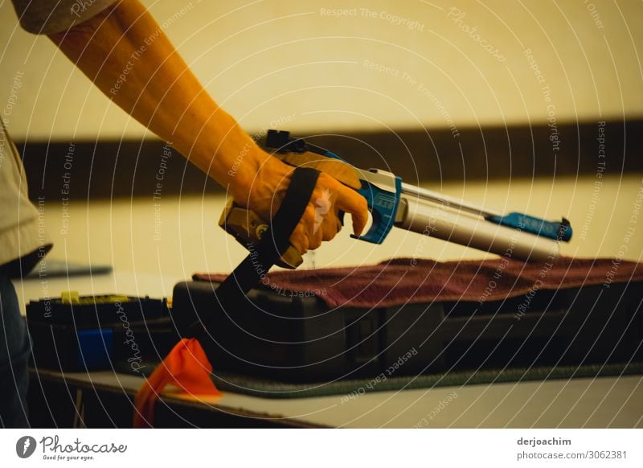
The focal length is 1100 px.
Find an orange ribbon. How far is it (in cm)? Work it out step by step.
Position in the image: (178, 374)
Endpoints: (133, 420), (205, 353)
Span in pixels = sqrt((205 - 133)^2 + (420 - 353)^2) = 98 px
Physical span: about 11.4 cm
Distance from the camera = focal length * physical span / span in pixels = 1100 * 11.4 / 98 = 128.0 cm
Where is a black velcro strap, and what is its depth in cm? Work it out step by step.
Position in the image: (265, 246)
Endpoints: (201, 334), (317, 170)
Span in pixels = sqrt((317 - 201)^2 + (334 - 170)^2) = 201 px
Physical span: about 23.5 cm
Distance from the camera = focal length * physical span / span in pixels = 1100 * 23.5 / 201 = 128.6 cm
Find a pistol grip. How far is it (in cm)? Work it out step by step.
Position in the image: (253, 231)
Endpoints: (223, 210), (299, 264)
Span in pixels = sqrt((299 - 223)^2 + (264 - 210)^2) = 93 px
Physical span: about 11.1 cm
Distance from the camera = focal length * physical span / span in pixels = 1100 * 11.1 / 93 = 131.3 cm
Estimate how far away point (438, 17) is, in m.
1.50
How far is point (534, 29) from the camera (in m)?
1.51
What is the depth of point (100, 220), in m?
1.52
